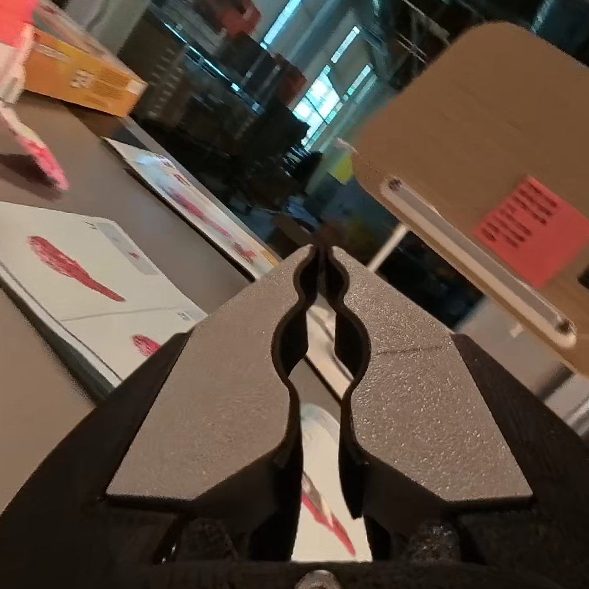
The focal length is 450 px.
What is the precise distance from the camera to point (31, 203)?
0.30 metres

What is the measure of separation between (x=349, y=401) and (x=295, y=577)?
3.3 cm

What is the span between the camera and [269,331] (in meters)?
0.10

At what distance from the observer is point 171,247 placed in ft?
1.28

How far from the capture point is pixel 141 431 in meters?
0.08

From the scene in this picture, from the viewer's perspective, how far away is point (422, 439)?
72 millimetres

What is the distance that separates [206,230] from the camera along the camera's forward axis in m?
0.48

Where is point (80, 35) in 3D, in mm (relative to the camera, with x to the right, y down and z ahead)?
(-251, -307, 544)

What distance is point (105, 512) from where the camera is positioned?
65 mm

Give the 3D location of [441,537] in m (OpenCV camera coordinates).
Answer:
(0.020, 0.032, 0.058)

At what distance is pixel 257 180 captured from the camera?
4660 mm

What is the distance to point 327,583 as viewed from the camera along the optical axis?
52mm

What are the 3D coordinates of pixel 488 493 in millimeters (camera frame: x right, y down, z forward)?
(28, 29, 64)
